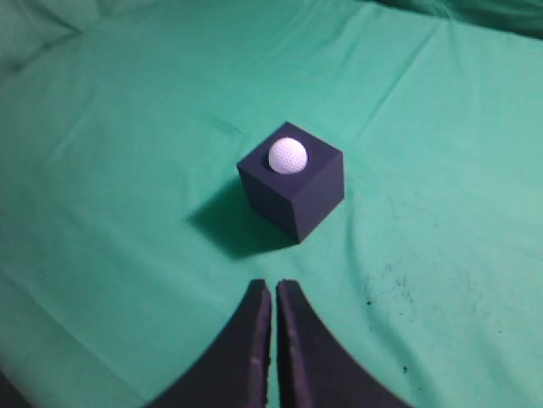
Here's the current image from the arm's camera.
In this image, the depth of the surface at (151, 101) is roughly 66.2 cm.
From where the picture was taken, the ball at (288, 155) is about 41.2 cm away.
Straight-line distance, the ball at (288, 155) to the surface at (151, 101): 34.2 cm.
